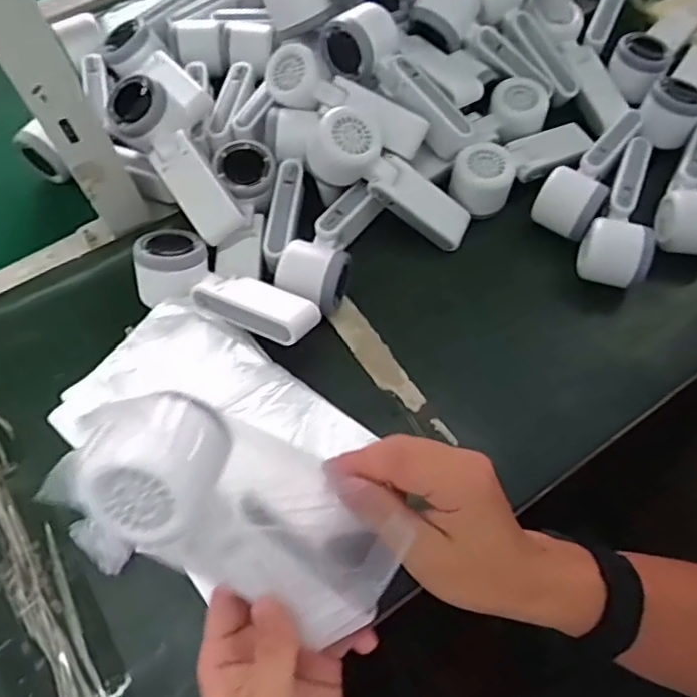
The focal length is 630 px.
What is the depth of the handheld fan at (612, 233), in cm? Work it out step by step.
Edge pixels: (646, 139), (593, 282)
True size ≈ 14.7 cm
Apparent size = √((646 − 593)² + (282 − 139)²) = 153 px
Depth = focal length × true size / apparent size = 630 × 14.7 / 153 = 60.5 cm
